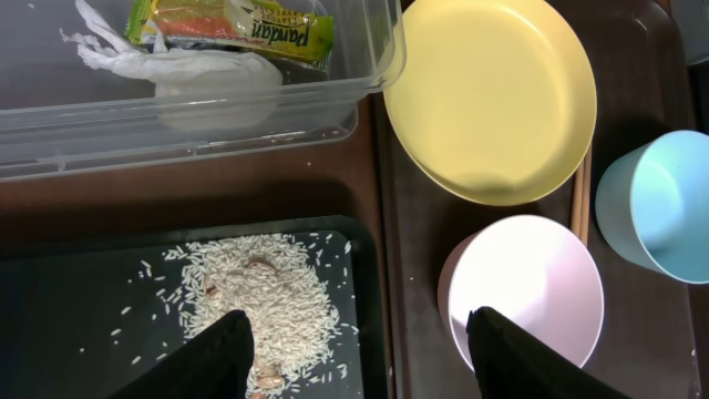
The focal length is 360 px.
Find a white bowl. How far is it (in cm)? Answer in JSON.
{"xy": [521, 270], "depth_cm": 28.9}
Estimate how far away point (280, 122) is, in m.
0.251
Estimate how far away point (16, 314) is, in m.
0.224
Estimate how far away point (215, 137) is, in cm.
25.3
